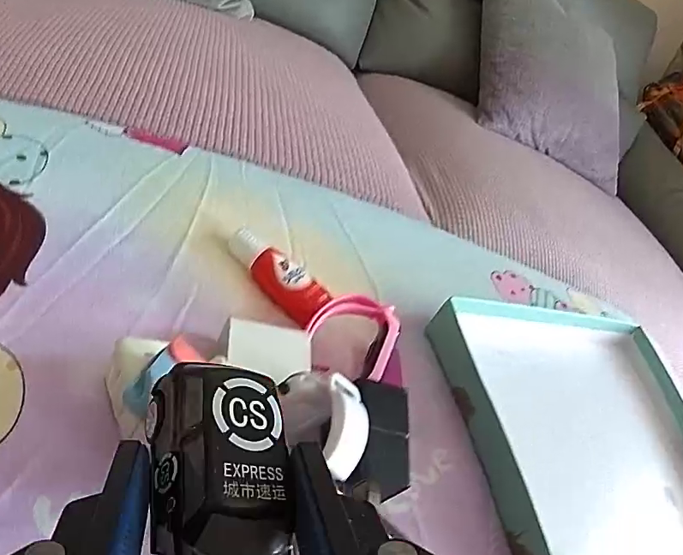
Prompt: Estimate the distance that separates the spot at (188, 213) and the spot at (545, 22).
1) 894 mm
2) 261 mm
3) 483 mm
Response: 1

Prompt: what depth is the spot at (2, 92) at
1) 756 mm
2) 360 mm
Response: 2

Prompt: Out of the spot at (188, 213) and the spot at (317, 378), which is closer in?
1) the spot at (188, 213)
2) the spot at (317, 378)
Response: 2

Prompt: Tell me the distance from the camera to the spot at (506, 279).
1) 832 mm
2) 473 mm
Response: 2

